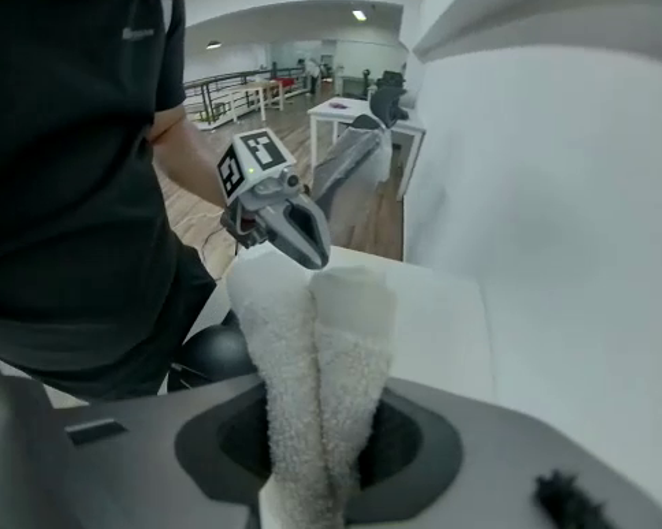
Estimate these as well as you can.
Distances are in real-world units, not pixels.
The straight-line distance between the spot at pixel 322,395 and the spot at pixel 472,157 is 89 cm.
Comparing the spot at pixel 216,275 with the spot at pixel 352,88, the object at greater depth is the spot at pixel 352,88.
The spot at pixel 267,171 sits 23 cm from the camera.
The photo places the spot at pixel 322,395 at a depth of 7 cm.
